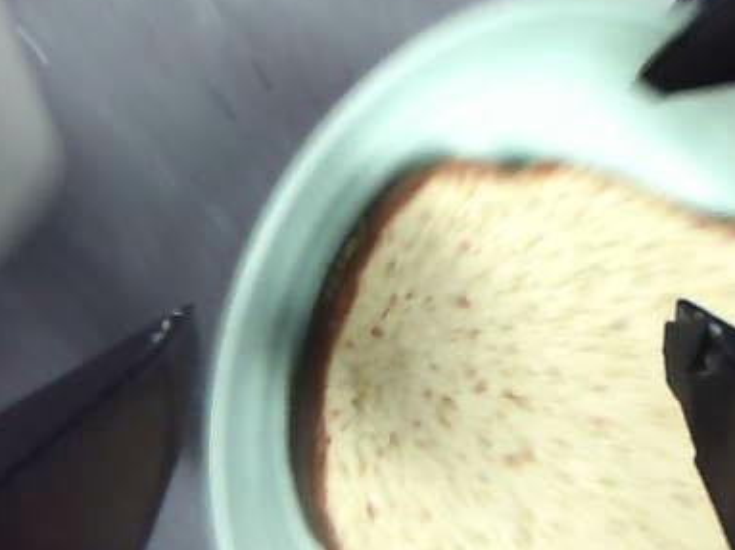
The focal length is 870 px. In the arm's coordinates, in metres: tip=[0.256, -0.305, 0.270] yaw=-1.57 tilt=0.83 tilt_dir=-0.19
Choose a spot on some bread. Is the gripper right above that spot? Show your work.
Bread: pixel (555, 388)
Going straight down, the gripper lands at: (358, 452)
Gap right in the picture ≈ 0.048 m
Gap up in the picture ≈ 0.016 m
Picture right, in the arm's axes = (cos(yaw), sin(yaw)) = (cos(-1.57), sin(-1.57)) = (0.001, -1.000)
Picture up, in the arm's axes = (-sin(yaw), cos(yaw)) = (1.000, 0.001)
Move = gap right · picture right + gap up · picture up = 0.048 · (0.001, -1.000) + 0.016 · (1.000, 0.001) = (0.016, -0.048) m
Goal = tip + move = (0.256, -0.305) + (0.016, -0.048) = (0.272, -0.353) m
Distance to move = √(0.016² + (-0.048)²) = 0.051 m
Lined up (within 0.02 m)? 0.051 ≥ 0.02, so no
